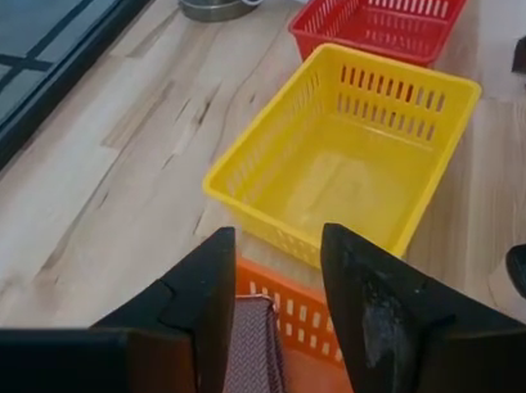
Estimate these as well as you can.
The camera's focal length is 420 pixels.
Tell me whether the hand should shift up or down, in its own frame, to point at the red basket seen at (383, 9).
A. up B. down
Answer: A.
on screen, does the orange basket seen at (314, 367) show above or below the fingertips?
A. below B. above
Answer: A.
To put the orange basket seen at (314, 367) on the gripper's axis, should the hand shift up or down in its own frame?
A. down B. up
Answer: A.
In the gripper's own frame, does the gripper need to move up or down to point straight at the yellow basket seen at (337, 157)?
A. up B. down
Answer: B.
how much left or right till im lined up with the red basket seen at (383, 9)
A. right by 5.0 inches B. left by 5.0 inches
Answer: A.
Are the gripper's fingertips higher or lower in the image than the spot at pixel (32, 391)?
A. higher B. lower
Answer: A.
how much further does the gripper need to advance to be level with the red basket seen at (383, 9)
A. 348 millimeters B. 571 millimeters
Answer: A.
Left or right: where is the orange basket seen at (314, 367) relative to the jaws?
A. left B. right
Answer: B.
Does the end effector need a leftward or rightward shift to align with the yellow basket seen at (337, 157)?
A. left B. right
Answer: B.
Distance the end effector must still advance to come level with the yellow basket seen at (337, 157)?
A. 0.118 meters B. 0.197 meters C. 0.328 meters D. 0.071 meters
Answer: B.
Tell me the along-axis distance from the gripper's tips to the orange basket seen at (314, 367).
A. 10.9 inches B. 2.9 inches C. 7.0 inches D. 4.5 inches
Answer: B.
